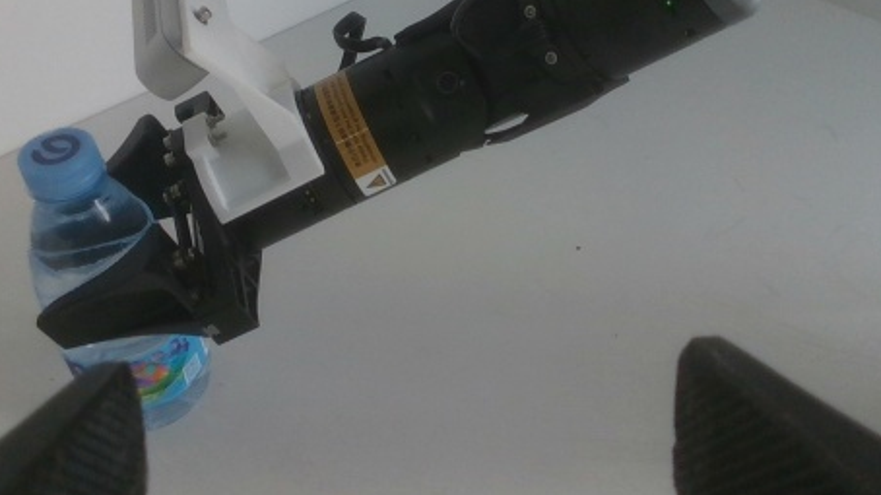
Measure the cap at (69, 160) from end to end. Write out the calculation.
Physical size ≈ 2.8 cm
Edges: (26, 180), (97, 149)
Apparent size = √((97 − 26)² + (180 − 149)²) = 77 px
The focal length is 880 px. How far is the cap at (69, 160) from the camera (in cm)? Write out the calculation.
Distance from the camera = focal length × physical size ÷ apparent size = 880 × 2.8 ÷ 77 = 32.0 cm
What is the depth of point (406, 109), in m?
0.34
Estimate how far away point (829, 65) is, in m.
0.67
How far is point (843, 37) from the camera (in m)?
0.70
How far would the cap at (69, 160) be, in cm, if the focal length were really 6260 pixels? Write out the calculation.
Distance from the camera = focal length × physical size ÷ apparent size = 6260 × 2.8 ÷ 77 = 227.6 cm
